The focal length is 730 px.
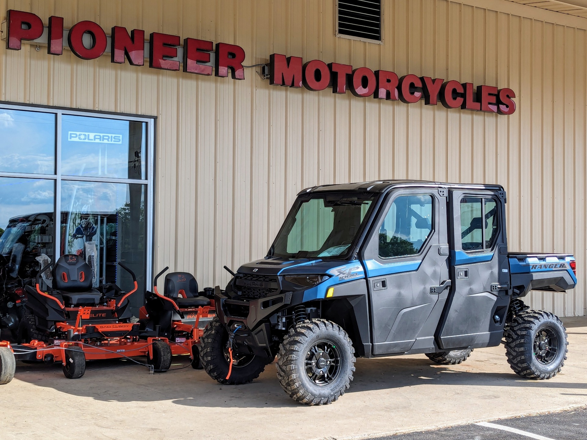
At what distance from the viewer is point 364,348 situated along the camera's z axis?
7406 millimetres

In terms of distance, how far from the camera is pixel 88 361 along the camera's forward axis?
376 inches

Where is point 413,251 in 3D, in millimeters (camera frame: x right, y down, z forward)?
(1280, 342, 7777)

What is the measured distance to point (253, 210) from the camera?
500 inches

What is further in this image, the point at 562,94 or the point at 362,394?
the point at 562,94

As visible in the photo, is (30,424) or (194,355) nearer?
(30,424)

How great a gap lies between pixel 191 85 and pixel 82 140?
2.02 m

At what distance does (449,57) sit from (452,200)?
757 centimetres

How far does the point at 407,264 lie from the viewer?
7668mm

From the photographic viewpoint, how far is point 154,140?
11883 mm

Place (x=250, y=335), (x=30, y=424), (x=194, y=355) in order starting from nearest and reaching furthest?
1. (x=30, y=424)
2. (x=250, y=335)
3. (x=194, y=355)

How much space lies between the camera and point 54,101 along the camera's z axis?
1105 cm

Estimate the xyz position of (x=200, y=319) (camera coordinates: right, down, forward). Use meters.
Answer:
(-1.22, 1.30, 9.55)

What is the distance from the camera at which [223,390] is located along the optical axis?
7719mm

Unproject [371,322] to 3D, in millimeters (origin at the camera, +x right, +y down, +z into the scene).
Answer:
(792, 1049, 7434)

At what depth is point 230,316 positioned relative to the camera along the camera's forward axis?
302 inches

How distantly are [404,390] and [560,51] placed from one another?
11039mm

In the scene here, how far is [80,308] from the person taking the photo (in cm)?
920

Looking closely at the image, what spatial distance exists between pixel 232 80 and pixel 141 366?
545 cm

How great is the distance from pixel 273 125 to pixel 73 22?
12.3 feet

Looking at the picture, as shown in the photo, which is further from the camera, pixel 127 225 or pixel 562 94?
pixel 562 94

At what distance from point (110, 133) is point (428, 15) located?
6923 millimetres

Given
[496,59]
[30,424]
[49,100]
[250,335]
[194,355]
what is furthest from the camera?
[496,59]
